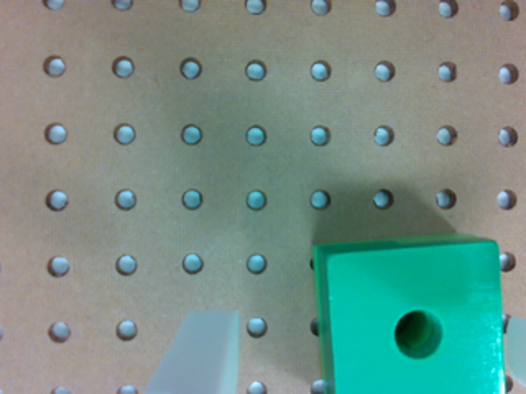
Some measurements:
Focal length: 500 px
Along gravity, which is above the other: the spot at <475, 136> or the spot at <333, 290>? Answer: The spot at <333, 290>
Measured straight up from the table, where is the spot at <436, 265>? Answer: Roughly 3 centimetres
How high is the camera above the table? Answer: Roughly 19 centimetres
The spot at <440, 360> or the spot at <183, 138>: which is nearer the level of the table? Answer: The spot at <183, 138>
